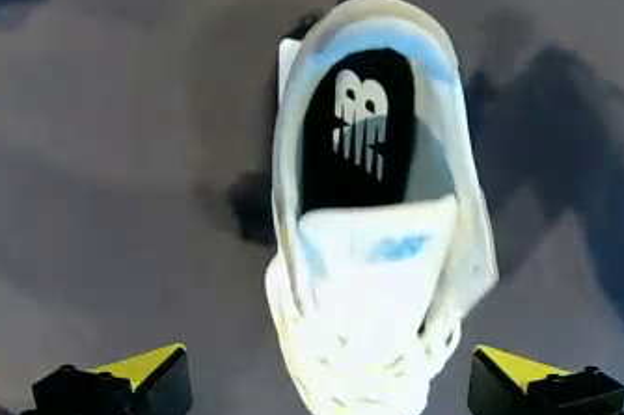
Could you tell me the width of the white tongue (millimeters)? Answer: 57 millimetres
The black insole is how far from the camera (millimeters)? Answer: 206 millimetres
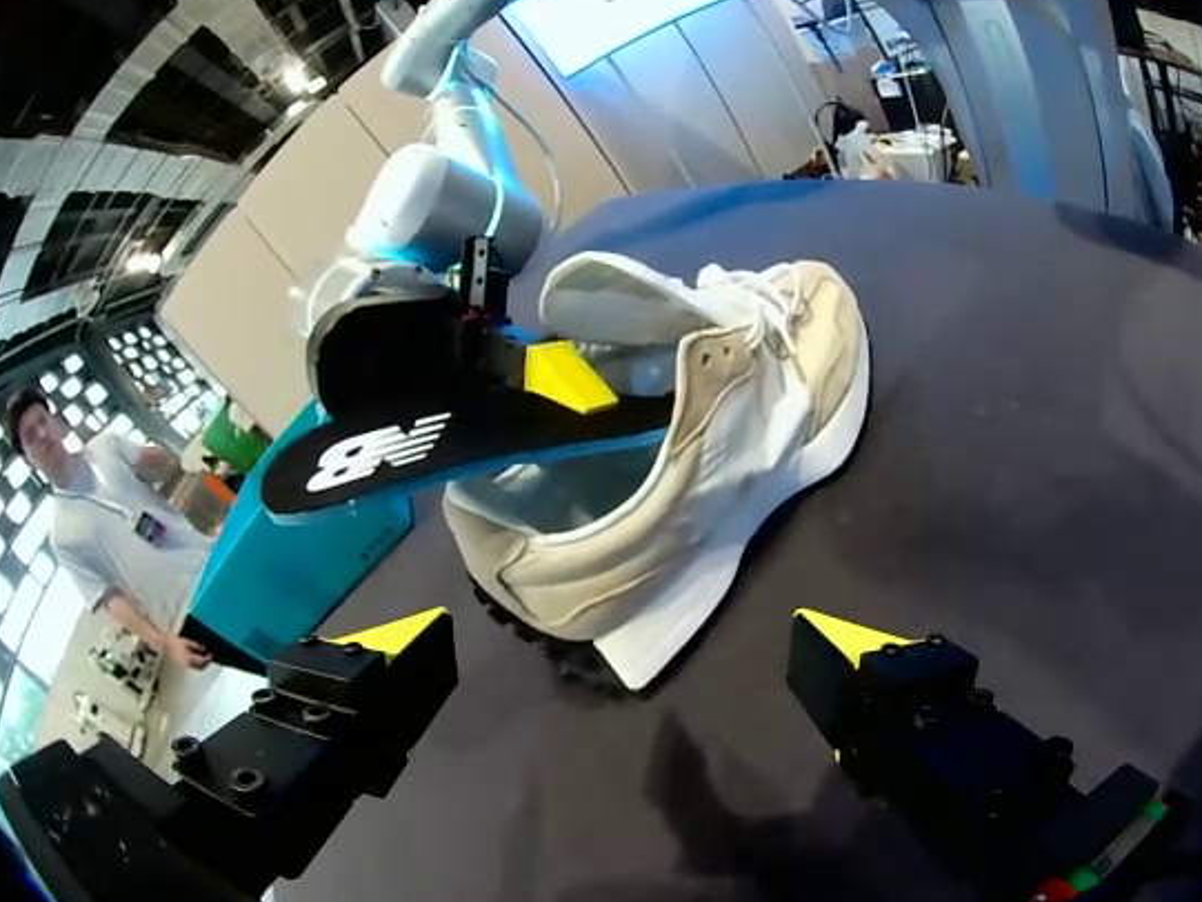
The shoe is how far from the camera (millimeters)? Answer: 171 millimetres
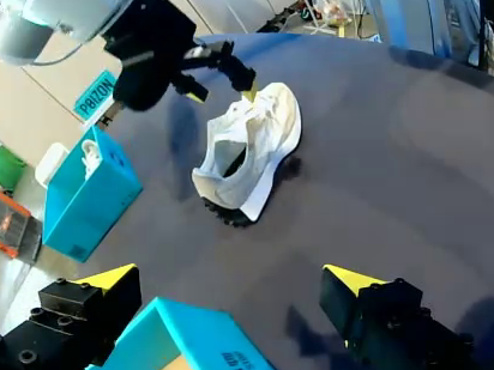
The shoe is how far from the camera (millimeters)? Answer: 381 millimetres
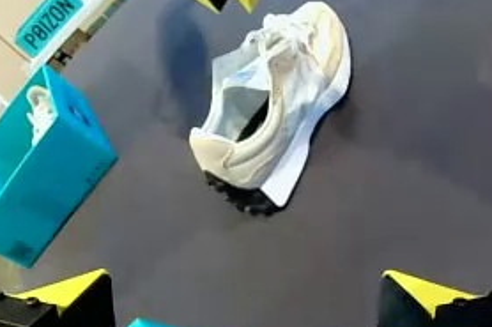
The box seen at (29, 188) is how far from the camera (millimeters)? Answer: 554 millimetres
